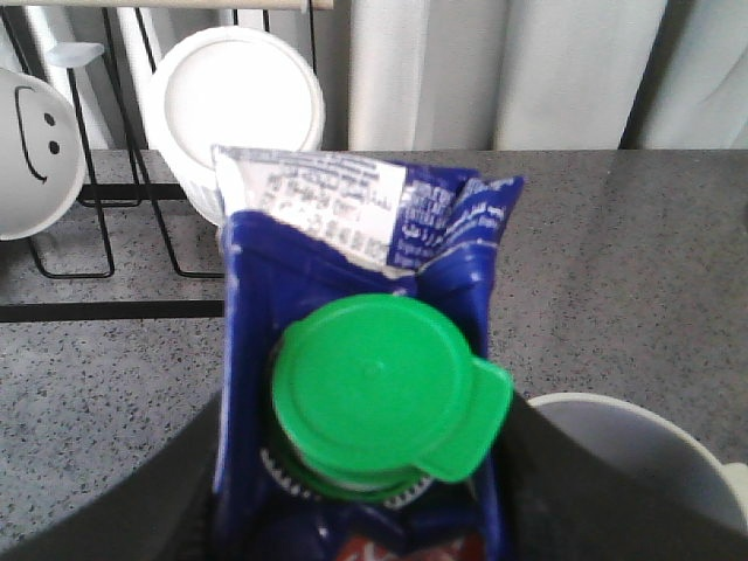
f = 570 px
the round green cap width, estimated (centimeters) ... 3
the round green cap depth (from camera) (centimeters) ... 8
